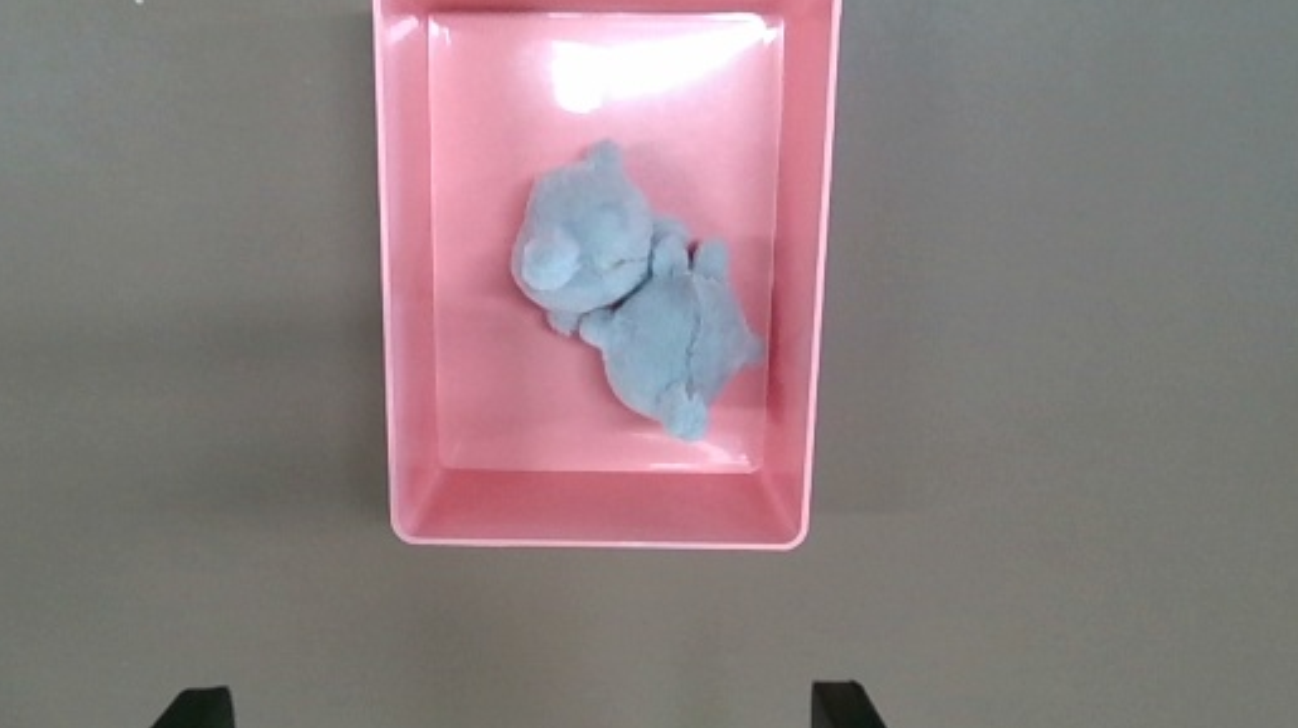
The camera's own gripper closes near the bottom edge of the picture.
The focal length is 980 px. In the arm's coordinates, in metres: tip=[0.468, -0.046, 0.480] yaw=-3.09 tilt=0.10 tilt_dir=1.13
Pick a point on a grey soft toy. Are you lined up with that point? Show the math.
Grey soft toy: pixel (633, 318)
Going straight down, the gripper lands at: (595, 302)
Gap right in the image ≈ 0.022 m
Gap up in the image ≈ -0.011 m
Image right, in the arm's axes = (cos(yaw), sin(yaw)) = (cos(-3.09), sin(-3.09)) = (-0.999, -0.052)
Image up, in the arm's axes = (-sin(yaw), cos(yaw)) = (0.052, -0.999)
Move = gap right * image right + gap up * image up = 0.022 * (-0.999, -0.052) + (-0.011) * (0.052, -0.999) = (-0.023, 0.010) m
New position = tip + move = (0.468, -0.046) + (-0.023, 0.010) = (0.445, -0.036) m
Length of the move = sqrt((-0.023)^2 + 0.010^2) = 0.025 m
Lined up (within 0.02 m)? 0.025 >= 0.02, so no
